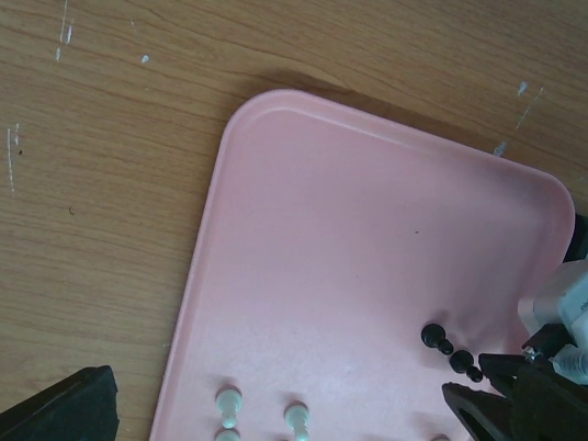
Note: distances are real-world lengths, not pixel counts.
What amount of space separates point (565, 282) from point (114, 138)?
221 millimetres

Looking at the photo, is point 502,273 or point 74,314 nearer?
point 74,314

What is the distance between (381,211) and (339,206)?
2.6 cm

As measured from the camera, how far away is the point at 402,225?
25.5 centimetres

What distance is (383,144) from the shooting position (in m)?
0.244

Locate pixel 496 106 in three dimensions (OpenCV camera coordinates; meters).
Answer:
(0.120, -0.068, 0.252)

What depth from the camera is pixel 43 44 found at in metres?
0.213

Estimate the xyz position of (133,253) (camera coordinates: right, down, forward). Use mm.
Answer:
(-88, 18, 237)

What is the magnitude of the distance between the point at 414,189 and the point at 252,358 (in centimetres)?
13.9

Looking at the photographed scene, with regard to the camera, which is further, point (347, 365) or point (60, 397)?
point (347, 365)

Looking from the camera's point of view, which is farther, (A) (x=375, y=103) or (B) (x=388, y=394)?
(B) (x=388, y=394)

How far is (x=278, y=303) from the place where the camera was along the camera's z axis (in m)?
0.252

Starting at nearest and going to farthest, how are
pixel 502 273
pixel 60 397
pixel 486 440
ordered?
pixel 60 397 → pixel 486 440 → pixel 502 273

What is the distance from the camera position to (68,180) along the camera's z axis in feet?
0.741

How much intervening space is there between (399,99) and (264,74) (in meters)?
0.077

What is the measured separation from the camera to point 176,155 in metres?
0.231

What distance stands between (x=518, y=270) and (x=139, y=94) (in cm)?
24.9

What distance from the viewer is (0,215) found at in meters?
0.224

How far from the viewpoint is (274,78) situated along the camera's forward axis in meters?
0.232

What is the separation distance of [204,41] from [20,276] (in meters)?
0.157

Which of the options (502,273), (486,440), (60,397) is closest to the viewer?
(60,397)

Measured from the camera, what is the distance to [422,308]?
0.267 m

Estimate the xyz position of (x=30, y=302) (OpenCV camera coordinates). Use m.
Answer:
(-0.142, 0.044, 0.234)
